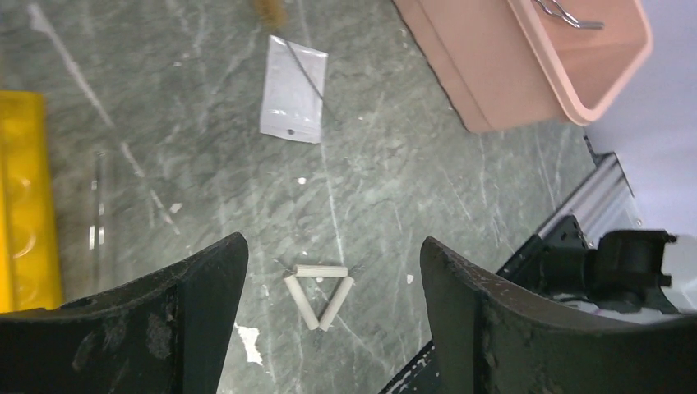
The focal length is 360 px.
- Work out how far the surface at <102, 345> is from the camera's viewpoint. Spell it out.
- sixty-one millimetres
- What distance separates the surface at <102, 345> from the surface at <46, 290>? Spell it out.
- two hundred thirty-two millimetres
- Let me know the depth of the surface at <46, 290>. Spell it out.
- two hundred thirty-one millimetres
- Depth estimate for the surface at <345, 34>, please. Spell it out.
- three hundred eighty-one millimetres
